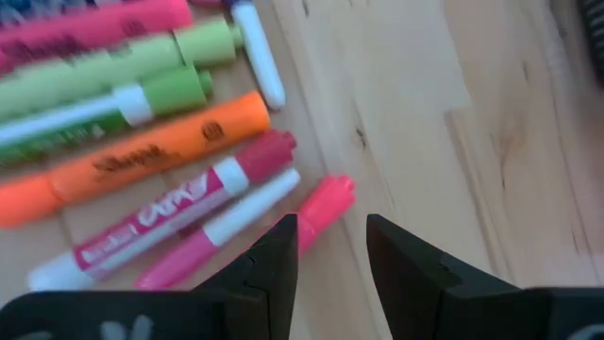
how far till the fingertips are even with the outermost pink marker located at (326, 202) The remaining forward travel before the fingers are even with the outermost pink marker located at (326, 202) is 4 cm.
